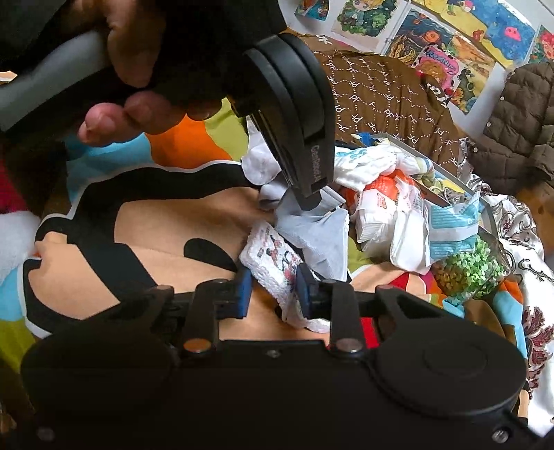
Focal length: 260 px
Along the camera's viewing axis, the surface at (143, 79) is 9 centimetres out.
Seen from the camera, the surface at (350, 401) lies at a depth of 4 centimetres.
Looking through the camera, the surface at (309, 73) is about 9 centimetres away.
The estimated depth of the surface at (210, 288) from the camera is 10 centimetres.
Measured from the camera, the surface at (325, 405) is 4 centimetres away.
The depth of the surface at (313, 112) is 10 centimetres.
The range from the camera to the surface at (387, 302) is 8 centimetres.
